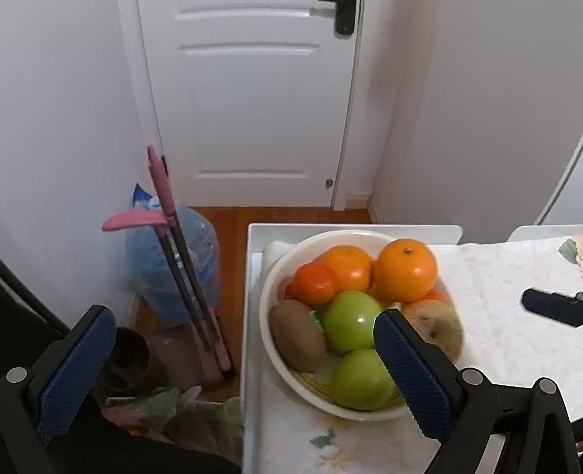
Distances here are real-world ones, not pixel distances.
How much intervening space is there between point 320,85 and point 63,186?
88.6 centimetres

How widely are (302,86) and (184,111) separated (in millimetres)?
442

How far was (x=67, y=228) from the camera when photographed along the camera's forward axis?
2.018 feet

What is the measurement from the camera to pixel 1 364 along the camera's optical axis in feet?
0.683

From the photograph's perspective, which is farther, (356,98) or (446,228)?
(356,98)

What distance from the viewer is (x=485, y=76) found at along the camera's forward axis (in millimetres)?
570

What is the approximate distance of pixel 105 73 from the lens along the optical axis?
2.334 ft

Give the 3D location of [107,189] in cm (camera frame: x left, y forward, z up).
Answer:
(55.0, 82.1, 14.0)

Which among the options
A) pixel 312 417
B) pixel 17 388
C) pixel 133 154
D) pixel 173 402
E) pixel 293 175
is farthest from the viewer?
pixel 293 175

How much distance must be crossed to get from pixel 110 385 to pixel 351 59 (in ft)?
4.065

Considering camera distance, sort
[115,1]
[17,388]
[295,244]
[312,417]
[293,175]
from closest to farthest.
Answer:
[17,388]
[312,417]
[295,244]
[115,1]
[293,175]

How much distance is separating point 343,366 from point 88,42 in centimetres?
90.9

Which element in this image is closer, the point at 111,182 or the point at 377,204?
the point at 111,182

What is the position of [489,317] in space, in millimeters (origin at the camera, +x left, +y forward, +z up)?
(-236, 309, -96)

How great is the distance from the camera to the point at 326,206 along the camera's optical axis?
1.482 metres

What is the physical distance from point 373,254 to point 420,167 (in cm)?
76.0

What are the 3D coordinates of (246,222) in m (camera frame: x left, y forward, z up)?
(0.195, 1.376, 0.063)

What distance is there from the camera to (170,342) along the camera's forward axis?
93.1cm

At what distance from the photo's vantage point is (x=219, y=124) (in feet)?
3.638

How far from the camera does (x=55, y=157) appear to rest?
0.543 meters

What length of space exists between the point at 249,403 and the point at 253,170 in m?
1.145

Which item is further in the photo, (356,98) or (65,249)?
(356,98)

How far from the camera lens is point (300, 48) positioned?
3.028 ft
